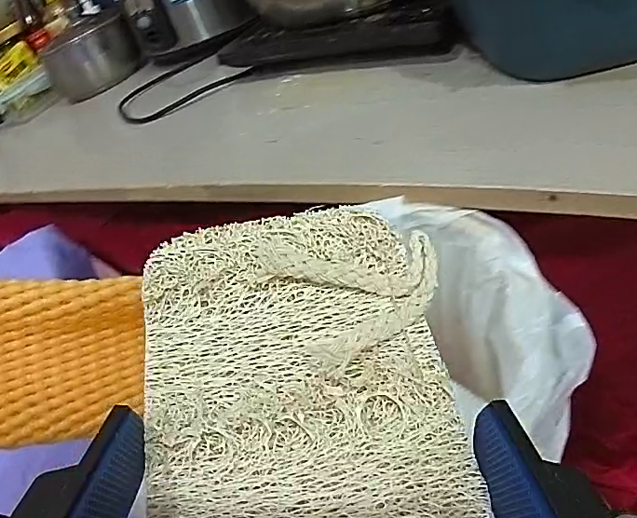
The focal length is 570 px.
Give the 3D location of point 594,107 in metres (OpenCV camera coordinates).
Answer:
(0.201, -0.111, 0.378)

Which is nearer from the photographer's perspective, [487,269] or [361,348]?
[361,348]

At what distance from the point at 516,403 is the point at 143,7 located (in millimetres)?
770

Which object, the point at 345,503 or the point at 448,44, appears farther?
the point at 448,44

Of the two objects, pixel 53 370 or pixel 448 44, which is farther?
pixel 448 44

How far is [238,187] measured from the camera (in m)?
0.45

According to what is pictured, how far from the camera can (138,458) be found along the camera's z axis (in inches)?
4.13

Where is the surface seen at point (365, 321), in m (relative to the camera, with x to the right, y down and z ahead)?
(0.011, 0.015, 0.133)

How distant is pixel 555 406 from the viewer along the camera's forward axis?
225mm

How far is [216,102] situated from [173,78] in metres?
0.20

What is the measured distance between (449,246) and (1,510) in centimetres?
33.6

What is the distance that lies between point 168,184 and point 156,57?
0.44m

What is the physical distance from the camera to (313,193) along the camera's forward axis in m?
0.41

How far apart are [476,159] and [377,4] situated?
0.28 metres

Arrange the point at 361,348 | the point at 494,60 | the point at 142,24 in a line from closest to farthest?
1. the point at 361,348
2. the point at 494,60
3. the point at 142,24

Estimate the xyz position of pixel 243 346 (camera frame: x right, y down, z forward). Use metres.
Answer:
(-0.017, 0.020, 0.130)

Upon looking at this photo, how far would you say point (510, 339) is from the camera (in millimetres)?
254

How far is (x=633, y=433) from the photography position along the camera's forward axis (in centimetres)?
56.6

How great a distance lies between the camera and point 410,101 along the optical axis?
1.553 feet

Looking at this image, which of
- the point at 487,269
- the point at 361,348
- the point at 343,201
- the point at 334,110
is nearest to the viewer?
the point at 361,348

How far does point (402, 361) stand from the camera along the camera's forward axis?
0.13m

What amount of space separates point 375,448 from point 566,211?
0.26 m

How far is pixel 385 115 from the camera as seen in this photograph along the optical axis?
0.46 meters
